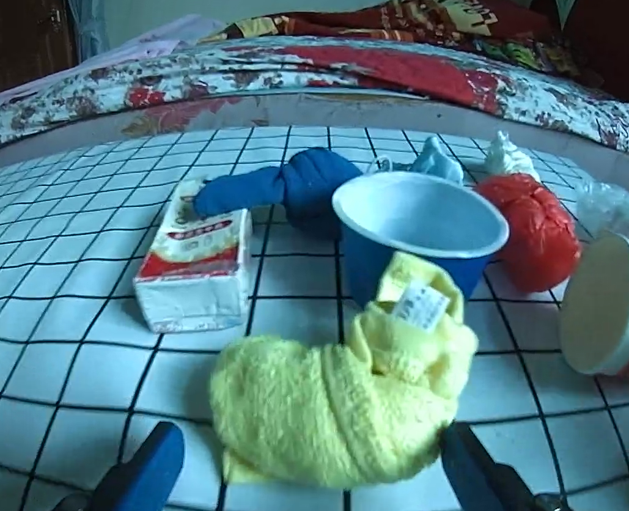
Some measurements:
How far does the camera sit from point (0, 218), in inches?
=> 11.7in
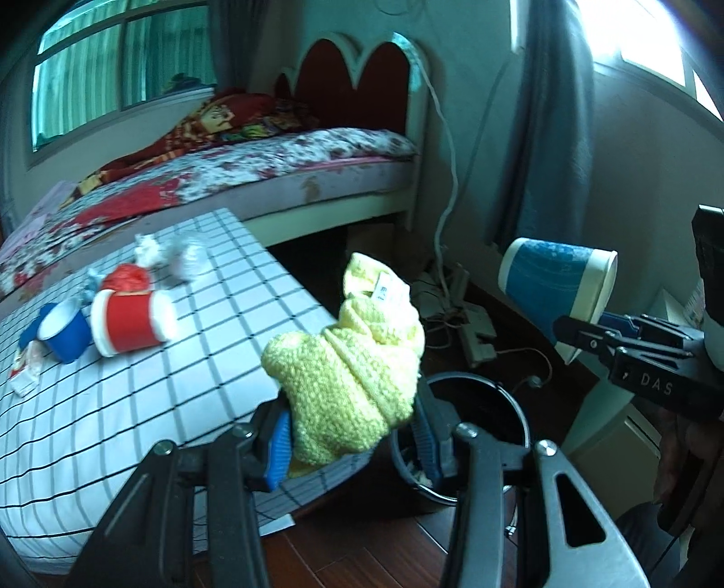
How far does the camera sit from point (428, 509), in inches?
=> 17.9in
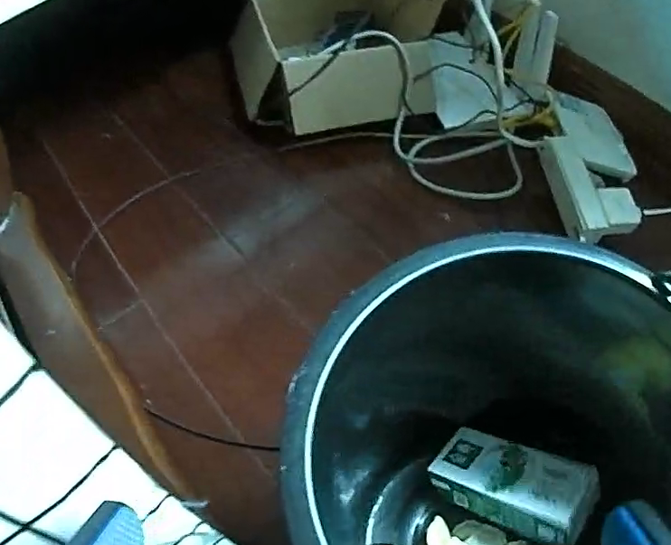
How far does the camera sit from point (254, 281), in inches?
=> 23.1in
